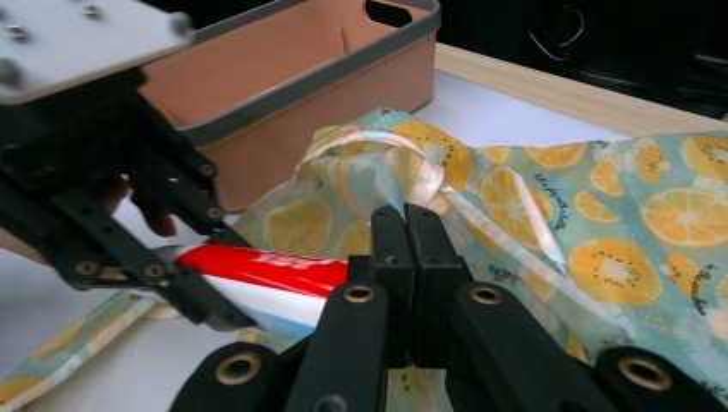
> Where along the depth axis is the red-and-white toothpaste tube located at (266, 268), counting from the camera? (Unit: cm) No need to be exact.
approx. 15 centimeters
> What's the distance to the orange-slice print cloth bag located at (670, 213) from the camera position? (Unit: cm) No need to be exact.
approx. 24 centimeters
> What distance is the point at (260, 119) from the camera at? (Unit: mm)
approx. 266 millimeters
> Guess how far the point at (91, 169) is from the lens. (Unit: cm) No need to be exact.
approx. 16 centimeters
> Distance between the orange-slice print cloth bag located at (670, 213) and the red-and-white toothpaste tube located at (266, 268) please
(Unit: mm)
approx. 258 millimeters
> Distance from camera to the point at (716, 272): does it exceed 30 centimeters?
no
